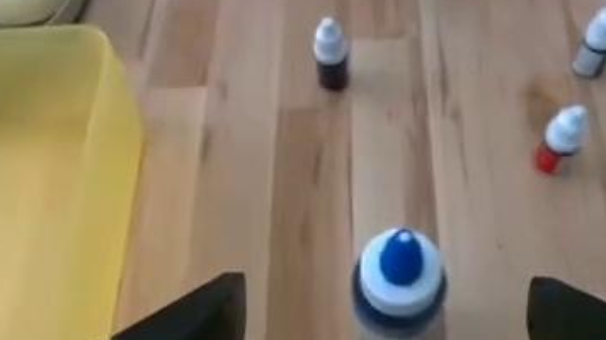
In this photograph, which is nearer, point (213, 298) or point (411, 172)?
point (213, 298)

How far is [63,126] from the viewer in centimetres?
34.1

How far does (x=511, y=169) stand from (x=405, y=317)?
0.15 metres

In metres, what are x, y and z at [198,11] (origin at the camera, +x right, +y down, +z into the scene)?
(-0.068, -0.104, 0.375)

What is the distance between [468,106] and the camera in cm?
31.4

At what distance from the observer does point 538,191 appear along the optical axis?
0.927 feet

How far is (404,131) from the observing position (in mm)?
311

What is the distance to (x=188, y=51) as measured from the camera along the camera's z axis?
359 millimetres

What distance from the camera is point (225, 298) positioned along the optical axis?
0.300 ft

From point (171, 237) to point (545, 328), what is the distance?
0.760 ft

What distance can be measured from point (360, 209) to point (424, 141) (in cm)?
5.5

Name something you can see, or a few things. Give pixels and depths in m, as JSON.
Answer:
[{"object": "blue-capped bottle", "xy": [395, 293], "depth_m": 0.172}]

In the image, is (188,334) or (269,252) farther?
(269,252)

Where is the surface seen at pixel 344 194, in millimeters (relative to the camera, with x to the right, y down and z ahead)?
(23, 14, 296)

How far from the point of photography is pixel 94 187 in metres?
0.26

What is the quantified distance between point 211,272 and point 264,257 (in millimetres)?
28

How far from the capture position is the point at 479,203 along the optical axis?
284 millimetres

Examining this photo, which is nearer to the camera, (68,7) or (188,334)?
(188,334)
